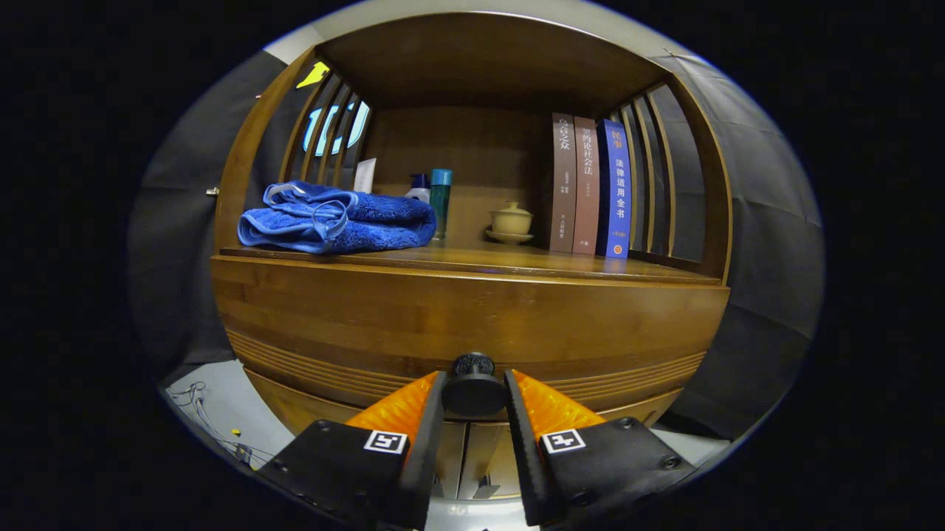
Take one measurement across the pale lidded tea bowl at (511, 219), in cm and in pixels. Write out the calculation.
True span ≈ 6.9 cm
Edge pixels: (491, 216), (529, 229)
Span in pixels = √((529 − 491)² + (229 − 216)²) = 40 px
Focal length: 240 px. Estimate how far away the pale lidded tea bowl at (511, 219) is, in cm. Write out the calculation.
Distance = focal length × true span ÷ span in pixels = 240 × 6.9 ÷ 40 = 41.4 cm
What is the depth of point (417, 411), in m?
0.09
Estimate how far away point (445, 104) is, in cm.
40.2
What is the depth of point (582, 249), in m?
0.33
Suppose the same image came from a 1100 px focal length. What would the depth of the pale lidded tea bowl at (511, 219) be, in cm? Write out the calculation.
Distance = focal length × true span ÷ span in pixels = 1100 × 6.9 ÷ 40 = 189.8 cm
